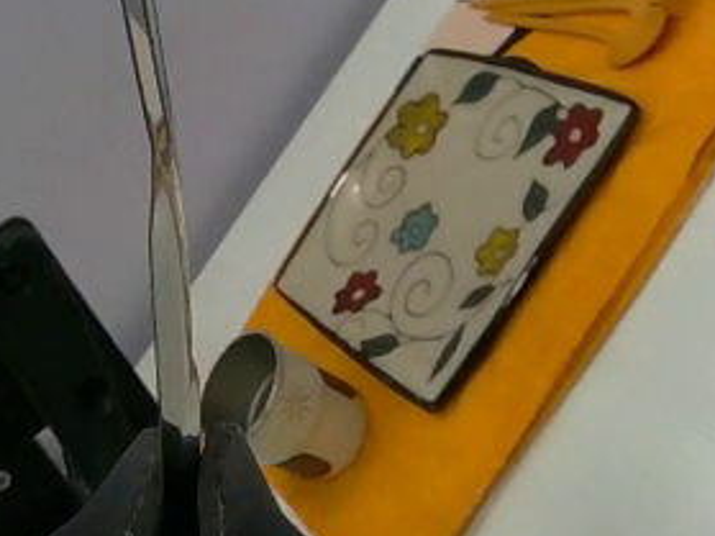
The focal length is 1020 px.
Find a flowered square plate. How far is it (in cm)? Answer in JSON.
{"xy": [457, 211], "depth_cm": 63.9}
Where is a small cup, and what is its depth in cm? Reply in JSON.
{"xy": [278, 403], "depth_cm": 58.8}
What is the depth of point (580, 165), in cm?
56.9
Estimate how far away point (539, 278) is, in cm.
56.3
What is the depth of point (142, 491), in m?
0.11
